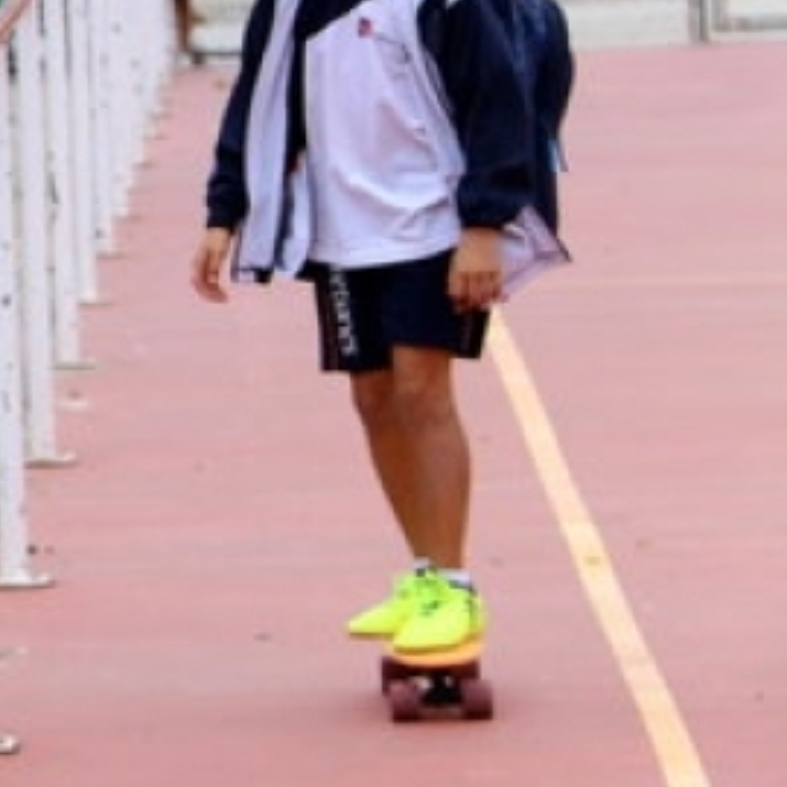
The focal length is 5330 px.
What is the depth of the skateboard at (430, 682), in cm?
931.2
